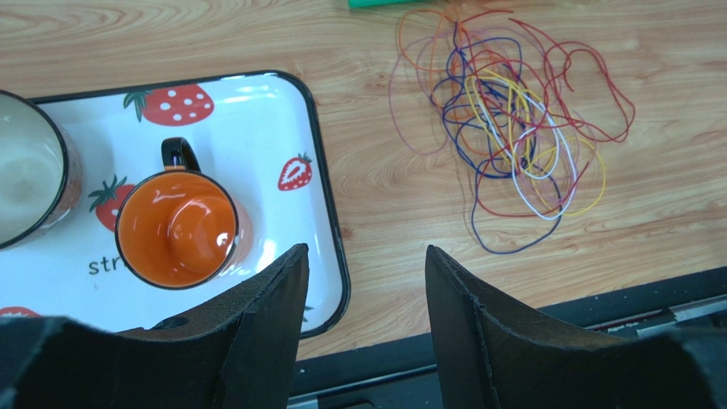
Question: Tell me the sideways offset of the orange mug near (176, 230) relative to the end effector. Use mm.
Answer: left 180 mm

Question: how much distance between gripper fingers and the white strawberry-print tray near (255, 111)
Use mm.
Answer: 279 mm

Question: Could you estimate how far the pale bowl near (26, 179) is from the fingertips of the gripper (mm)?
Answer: 358 mm

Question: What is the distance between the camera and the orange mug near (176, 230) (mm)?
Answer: 343 mm

